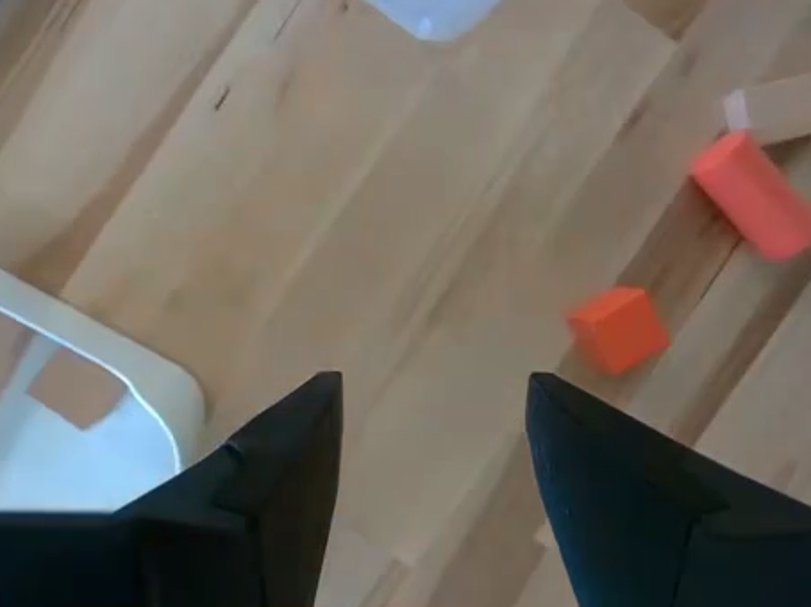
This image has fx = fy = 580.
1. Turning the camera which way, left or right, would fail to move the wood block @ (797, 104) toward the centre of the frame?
Left.
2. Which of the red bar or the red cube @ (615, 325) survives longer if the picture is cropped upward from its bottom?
The red bar.
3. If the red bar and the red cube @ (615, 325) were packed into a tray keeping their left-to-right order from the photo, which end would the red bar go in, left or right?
Right.
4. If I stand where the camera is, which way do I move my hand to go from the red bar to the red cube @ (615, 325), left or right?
Left.
